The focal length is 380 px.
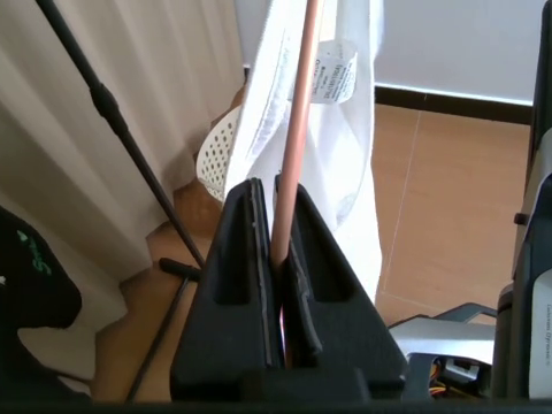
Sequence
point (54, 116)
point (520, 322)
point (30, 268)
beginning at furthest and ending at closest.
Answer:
point (54, 116), point (30, 268), point (520, 322)

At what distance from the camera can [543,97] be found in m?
0.375

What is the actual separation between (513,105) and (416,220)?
0.559 m

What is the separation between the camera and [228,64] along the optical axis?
149.9 cm

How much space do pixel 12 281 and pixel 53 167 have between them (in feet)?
1.284

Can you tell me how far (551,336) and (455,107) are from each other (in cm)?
138.3

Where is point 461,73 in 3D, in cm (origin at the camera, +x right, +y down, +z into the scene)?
(64.2, -46.9, 137.9)

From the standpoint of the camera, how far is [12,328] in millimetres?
458

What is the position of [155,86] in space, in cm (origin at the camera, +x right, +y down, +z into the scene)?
(-34.9, -34.8, 105.4)

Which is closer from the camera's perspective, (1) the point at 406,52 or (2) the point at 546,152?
(2) the point at 546,152

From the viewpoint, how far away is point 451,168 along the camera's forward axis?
139.6cm

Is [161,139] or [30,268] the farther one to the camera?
[161,139]

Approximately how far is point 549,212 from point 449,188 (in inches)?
42.87

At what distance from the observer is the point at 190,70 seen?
1.232 m

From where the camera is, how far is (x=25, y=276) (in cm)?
52.2

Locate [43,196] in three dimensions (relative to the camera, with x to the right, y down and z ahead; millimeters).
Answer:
(-546, -26, 826)

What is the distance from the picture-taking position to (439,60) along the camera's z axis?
4.459 ft

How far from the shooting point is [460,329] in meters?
0.901

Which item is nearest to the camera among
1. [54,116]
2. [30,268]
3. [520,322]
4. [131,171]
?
[520,322]

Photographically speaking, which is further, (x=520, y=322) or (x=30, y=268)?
(x=30, y=268)

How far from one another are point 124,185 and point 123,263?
0.274 metres

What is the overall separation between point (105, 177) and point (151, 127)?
22.0 centimetres

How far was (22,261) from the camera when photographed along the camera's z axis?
53.0 cm
